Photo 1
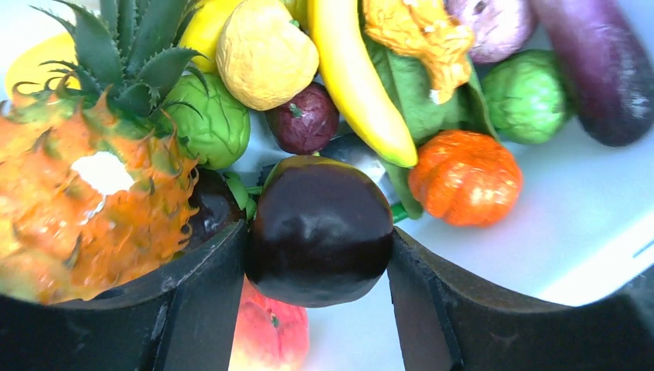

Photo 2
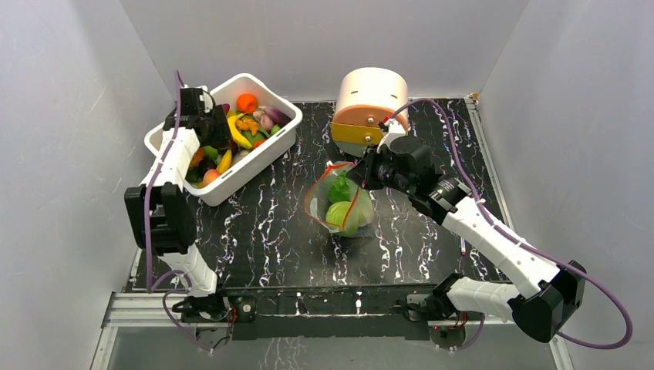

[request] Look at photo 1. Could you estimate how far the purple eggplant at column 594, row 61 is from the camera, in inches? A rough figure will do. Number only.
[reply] 8
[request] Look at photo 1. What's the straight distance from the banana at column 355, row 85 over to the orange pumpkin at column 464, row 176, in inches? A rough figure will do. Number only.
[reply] 4
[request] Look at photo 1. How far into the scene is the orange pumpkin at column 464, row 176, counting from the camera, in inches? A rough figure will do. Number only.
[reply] 9
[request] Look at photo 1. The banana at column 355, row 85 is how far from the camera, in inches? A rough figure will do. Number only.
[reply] 8
